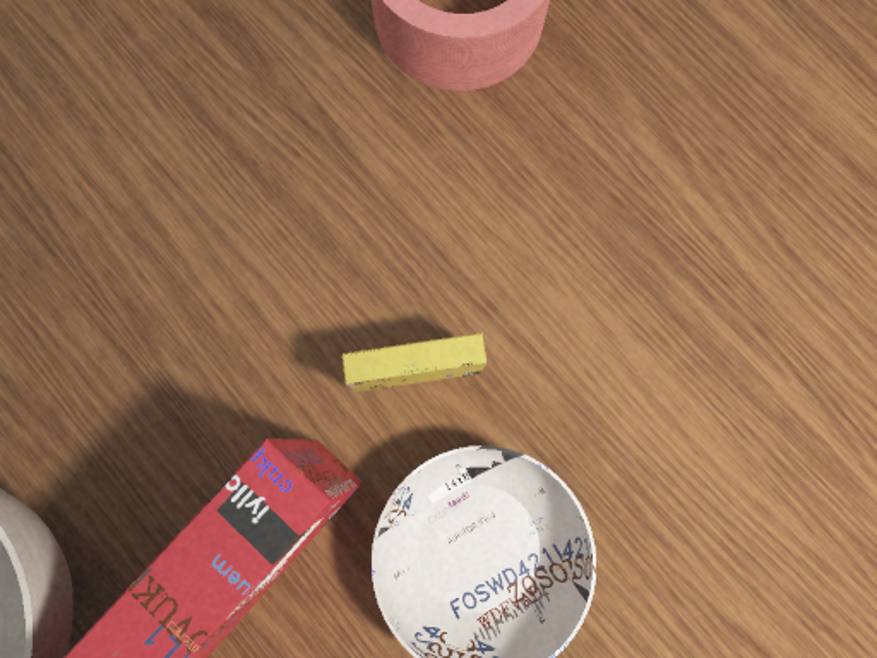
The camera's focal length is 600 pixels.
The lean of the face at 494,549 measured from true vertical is 90°.
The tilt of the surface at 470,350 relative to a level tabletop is 0°.
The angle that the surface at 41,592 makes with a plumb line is 4°.
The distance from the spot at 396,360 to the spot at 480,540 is 10.6 cm.
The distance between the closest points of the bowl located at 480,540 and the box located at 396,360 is 3.7 cm.
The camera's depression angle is 79°.
